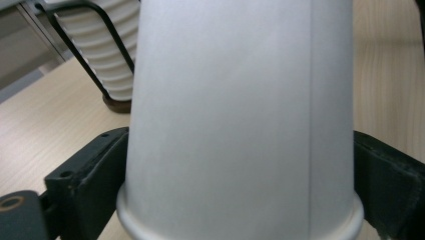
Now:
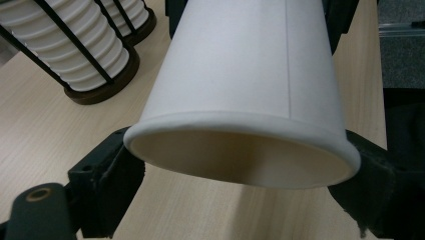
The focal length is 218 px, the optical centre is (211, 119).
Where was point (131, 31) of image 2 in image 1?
hidden
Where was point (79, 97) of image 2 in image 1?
[115, 105]
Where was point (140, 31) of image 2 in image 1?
hidden
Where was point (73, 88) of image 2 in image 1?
[111, 96]
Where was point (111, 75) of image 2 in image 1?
hidden
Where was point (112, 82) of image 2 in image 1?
hidden
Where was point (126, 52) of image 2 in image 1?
hidden
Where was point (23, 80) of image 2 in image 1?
[67, 84]
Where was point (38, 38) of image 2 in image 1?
[93, 47]
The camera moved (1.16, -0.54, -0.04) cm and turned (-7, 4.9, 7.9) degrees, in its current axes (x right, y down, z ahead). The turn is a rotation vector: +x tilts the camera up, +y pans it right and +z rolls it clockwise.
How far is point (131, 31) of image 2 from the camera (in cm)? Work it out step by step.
Same point in image 1: hidden, so can't triangulate
Depth ≈ 30.7 cm
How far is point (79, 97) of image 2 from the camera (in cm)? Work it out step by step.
Same point in image 1: (115, 105)
Lens distortion: small
Corrected for the turn = (115, 105) rotated by (7, -4.9, -7.9) degrees = (88, 92)
Disparity in x = 88 - 79 = 9 px, too small to triangulate
Depth ≈ 25.8 cm
